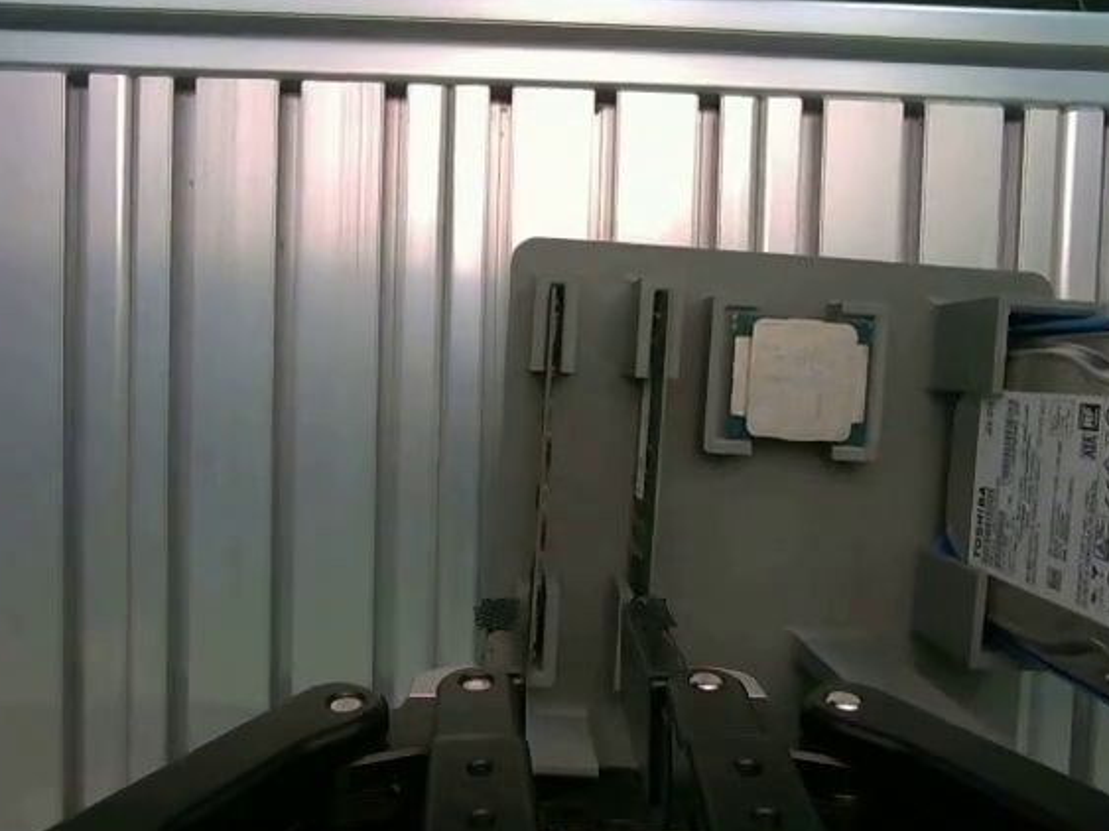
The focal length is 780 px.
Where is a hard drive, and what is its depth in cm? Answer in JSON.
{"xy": [1064, 497], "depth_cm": 22.6}
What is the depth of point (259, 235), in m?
0.29
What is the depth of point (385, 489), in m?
0.30
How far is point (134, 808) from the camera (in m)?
0.08
